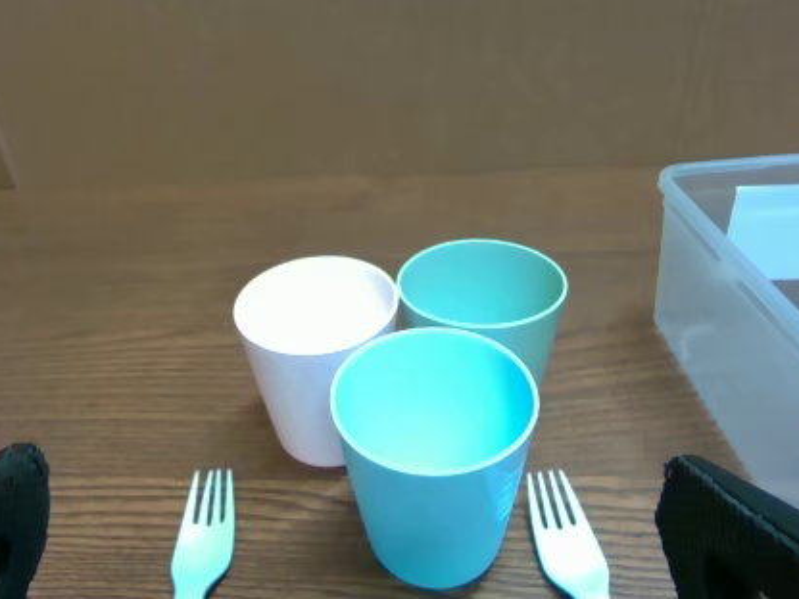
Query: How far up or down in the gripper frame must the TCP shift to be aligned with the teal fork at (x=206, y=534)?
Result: Approximately 159 mm down.
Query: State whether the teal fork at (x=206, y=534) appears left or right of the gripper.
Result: left
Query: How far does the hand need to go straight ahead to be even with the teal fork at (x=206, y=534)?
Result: It's 121 mm.
